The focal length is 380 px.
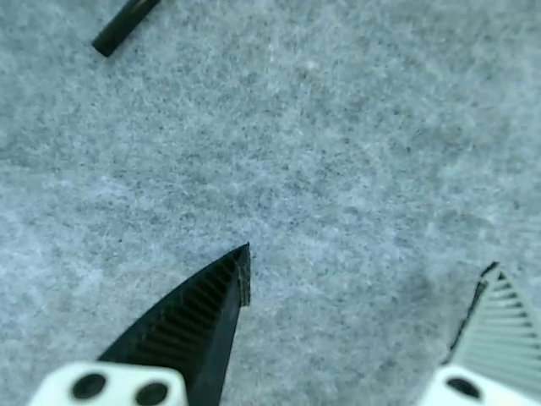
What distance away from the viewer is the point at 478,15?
101 millimetres

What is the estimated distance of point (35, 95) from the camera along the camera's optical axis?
108 millimetres

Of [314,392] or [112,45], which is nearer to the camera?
[112,45]

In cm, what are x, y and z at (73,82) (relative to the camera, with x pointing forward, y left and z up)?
(10.7, 5.5, 3.4)

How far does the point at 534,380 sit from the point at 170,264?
9.6cm

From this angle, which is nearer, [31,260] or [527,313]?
[527,313]

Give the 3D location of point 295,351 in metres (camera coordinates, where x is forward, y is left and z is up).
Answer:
(0.128, -0.008, -0.050)

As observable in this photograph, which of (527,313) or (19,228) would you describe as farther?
(19,228)

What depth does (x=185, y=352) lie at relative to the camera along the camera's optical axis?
0.08m

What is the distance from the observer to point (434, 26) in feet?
0.34

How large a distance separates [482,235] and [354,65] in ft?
0.21

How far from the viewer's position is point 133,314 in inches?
4.90

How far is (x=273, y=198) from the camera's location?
0.12 meters

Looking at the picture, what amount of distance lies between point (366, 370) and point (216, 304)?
0.206 ft

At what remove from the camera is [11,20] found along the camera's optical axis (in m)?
0.10

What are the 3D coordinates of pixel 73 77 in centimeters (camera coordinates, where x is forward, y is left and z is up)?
(10.7, 5.5, 3.5)

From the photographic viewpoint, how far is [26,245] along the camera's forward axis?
119mm

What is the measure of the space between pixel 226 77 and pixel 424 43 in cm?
5.4

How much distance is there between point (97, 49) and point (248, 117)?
0.04 metres

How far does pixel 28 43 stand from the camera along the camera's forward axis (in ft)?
0.34

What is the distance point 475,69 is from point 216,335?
9.8 cm
